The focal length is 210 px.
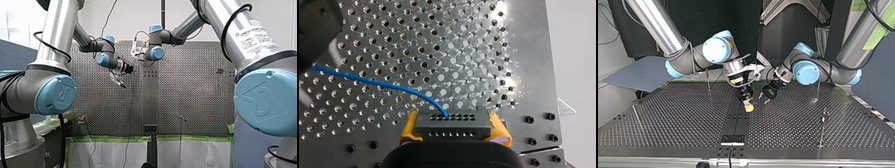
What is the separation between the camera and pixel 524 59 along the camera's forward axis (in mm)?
283

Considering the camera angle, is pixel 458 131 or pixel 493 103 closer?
pixel 458 131

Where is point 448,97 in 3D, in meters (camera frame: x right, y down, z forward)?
(0.000, 0.009, 0.282)

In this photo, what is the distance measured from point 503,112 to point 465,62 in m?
0.085

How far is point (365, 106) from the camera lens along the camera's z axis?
27.9 cm

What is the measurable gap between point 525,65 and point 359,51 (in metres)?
0.219

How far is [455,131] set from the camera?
0.105 metres

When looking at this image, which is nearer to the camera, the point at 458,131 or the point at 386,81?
the point at 458,131

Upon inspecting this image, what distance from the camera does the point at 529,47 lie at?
0.283 m

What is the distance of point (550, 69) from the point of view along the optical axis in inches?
11.25

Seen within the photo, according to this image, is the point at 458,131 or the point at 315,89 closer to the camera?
the point at 458,131

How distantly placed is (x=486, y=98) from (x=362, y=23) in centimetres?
18.9

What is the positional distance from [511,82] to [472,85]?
2.10 inches

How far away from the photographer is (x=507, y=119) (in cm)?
28.8

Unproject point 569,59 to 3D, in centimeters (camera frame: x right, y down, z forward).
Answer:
(16.9, -4.3, 29.7)

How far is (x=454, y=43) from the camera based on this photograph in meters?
0.278

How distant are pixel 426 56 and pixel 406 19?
2.11 inches

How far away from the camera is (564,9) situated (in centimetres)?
28.8

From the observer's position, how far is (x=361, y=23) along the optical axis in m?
0.272

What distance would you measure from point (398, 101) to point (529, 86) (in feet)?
0.582

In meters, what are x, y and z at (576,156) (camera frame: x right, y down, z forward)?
(0.196, 0.103, 0.323)
